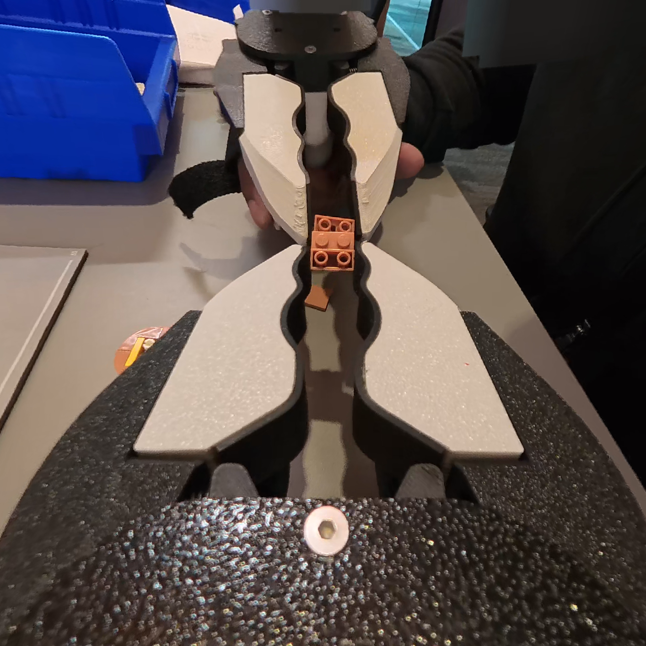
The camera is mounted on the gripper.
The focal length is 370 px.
Give me the range from the camera to pixel 209,354. (in cm)
Answer:
8 cm
Compute the depth of pixel 303,43 in camera coordinates. (in cm)
Answer:
17 cm
Who is nearer to the camera, pixel 195,197 or pixel 384,297?
Answer:
pixel 384,297
How far is pixel 180,593 from me, looking through this camera (cm)?
Answer:
5 cm
How far is it from pixel 180,593 over to pixel 303,43 (cm)?
Answer:
21 cm
Depth to pixel 450,400, please. (in cm)
Answer:
7 cm
Report the depth value at pixel 441,10. (in cm)
Answer:
72 cm
Distance, pixel 195,197 to pixel 450,400 (cm)?
Answer:
19 cm
